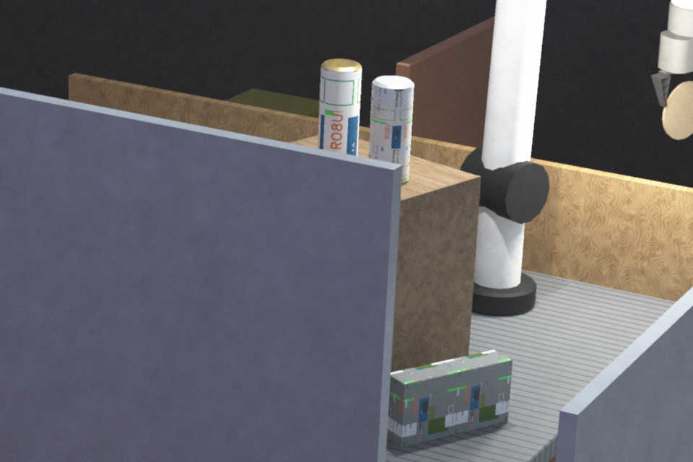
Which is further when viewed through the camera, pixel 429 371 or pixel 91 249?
pixel 429 371

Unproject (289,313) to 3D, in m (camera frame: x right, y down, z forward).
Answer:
(-0.059, 0.085, 2.262)

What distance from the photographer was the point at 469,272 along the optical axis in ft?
9.543

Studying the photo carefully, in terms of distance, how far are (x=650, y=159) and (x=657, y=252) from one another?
234.9 cm

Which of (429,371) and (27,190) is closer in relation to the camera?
(27,190)

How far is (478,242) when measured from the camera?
10.526ft

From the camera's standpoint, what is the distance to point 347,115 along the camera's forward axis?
286.1cm

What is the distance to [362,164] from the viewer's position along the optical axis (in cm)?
217.4

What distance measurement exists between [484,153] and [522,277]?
21.2cm

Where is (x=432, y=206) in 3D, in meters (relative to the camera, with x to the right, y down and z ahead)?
(0.109, -0.031, 2.812)

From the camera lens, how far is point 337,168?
2188mm

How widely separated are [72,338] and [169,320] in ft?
0.430

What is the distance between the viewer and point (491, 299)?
3.189 meters

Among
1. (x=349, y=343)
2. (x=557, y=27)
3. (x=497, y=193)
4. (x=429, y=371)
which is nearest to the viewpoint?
(x=349, y=343)

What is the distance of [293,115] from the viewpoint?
351.9cm

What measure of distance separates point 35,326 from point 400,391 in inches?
20.71

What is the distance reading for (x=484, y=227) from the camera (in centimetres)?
318.9
